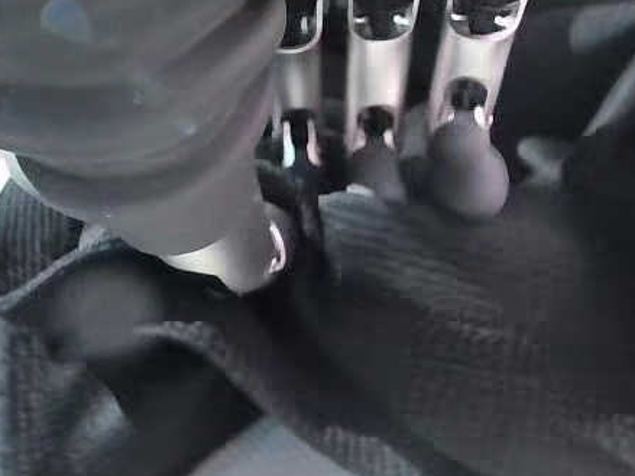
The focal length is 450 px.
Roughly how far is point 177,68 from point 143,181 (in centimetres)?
1.4

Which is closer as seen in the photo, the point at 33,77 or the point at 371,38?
the point at 33,77

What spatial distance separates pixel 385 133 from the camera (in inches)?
4.58

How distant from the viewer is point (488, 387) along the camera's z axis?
8.4 centimetres

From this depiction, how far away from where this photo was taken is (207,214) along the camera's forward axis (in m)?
0.058

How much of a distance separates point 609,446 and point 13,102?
0.103 m

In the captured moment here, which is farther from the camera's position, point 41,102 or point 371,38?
point 371,38

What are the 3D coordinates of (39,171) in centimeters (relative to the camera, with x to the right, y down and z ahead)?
(-3.0, -0.7, 4.8)

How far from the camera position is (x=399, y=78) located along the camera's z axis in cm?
11.2

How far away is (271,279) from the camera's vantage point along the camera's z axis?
3.28 inches

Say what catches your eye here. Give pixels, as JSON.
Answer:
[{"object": "black cloth", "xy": [465, 346]}]

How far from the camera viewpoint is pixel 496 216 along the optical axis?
96 mm

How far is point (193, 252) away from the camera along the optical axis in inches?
2.58

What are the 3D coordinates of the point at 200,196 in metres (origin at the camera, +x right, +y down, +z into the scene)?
(-0.014, -0.005, 0.054)

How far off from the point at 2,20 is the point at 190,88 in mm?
15

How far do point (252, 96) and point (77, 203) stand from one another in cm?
2.3

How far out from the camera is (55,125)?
4.0cm
